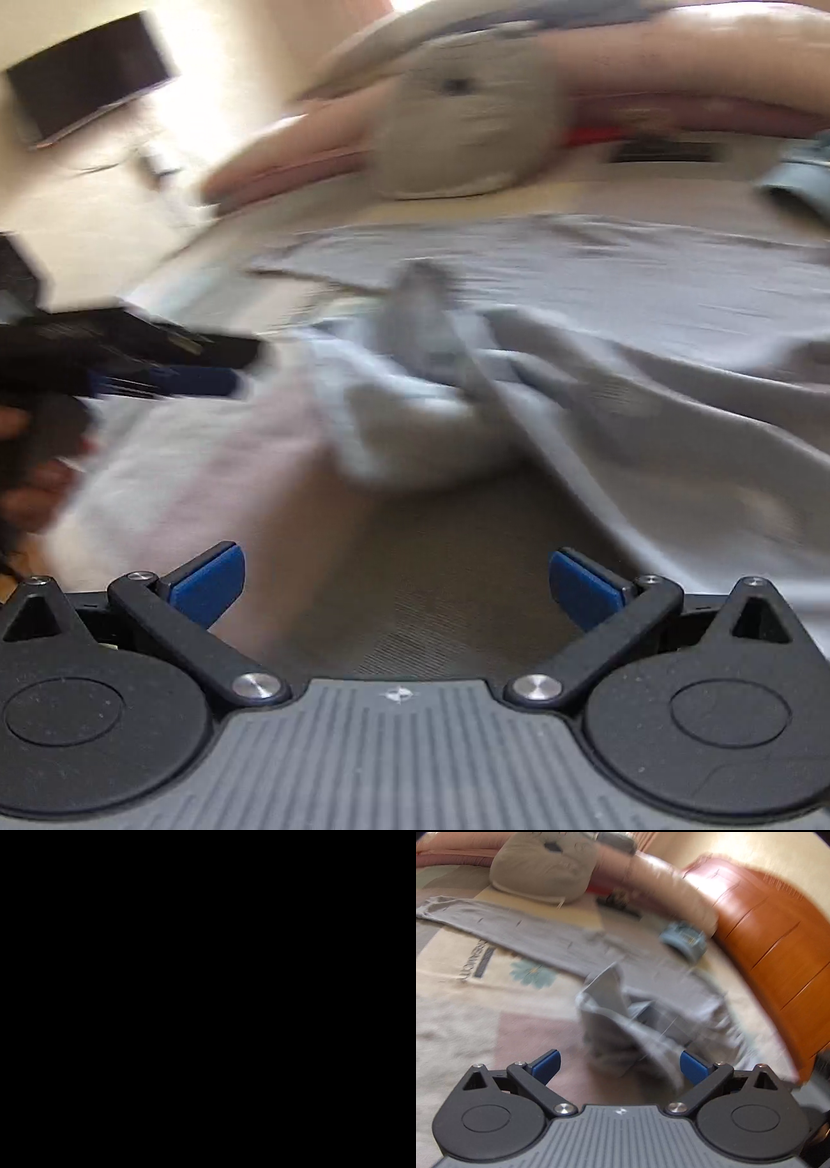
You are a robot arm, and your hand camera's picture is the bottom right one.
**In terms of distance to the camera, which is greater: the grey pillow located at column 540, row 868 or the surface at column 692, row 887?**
surface at column 692, row 887

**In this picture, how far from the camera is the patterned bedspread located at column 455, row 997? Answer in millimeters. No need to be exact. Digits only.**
174

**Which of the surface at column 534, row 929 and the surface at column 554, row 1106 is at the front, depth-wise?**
surface at column 554, row 1106

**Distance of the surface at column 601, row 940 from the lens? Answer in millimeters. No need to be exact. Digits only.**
400

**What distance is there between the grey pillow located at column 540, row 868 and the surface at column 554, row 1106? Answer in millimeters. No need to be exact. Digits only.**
540

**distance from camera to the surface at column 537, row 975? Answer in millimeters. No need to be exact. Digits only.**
266

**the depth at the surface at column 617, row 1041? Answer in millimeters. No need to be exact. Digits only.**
198

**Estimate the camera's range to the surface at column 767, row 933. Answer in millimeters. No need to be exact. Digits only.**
710

